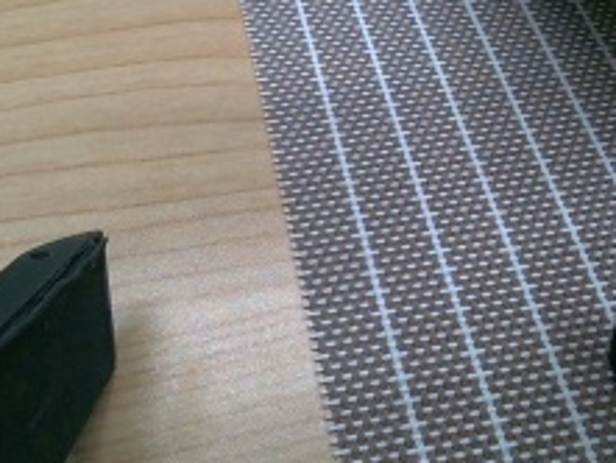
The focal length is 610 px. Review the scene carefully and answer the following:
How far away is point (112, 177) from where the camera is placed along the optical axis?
4.65 inches

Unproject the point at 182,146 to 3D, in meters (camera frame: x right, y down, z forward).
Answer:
(-0.025, -0.017, 0.122)

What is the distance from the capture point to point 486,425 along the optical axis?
0.096 meters

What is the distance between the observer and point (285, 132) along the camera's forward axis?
123mm

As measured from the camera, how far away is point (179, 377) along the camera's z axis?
101 mm

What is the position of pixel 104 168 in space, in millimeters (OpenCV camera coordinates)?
(-40, -12, 119)

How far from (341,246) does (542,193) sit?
0.041m

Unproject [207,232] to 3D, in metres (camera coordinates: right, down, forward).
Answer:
(-0.019, 0.000, 0.113)

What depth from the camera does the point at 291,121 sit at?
0.124 meters

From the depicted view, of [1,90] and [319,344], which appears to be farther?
[1,90]

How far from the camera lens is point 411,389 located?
3.90 inches

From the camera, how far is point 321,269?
109 mm

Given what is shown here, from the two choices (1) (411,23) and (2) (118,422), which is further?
(1) (411,23)

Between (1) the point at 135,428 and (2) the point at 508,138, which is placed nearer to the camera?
(1) the point at 135,428

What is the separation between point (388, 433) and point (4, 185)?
0.086m

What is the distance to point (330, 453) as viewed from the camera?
9.5cm

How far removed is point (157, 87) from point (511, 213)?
3.02 inches

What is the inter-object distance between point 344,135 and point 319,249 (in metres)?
0.026

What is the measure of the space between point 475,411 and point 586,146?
6.0 centimetres

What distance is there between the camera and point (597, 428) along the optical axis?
9.6 centimetres

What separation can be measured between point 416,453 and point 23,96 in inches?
4.13
